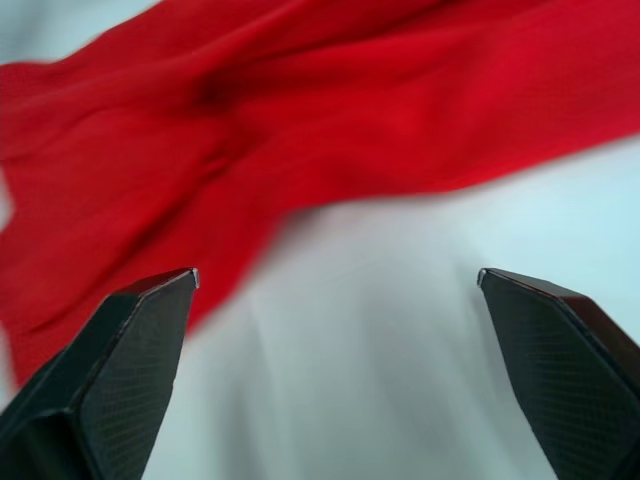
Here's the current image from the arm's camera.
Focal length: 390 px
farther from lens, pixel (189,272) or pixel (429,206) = pixel (429,206)
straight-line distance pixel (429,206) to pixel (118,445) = 10.4 cm
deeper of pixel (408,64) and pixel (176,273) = pixel (408,64)
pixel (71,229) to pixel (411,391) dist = 14.3 cm
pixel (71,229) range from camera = 15.7 cm
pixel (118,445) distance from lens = 6.2 cm
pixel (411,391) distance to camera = 11.1 cm
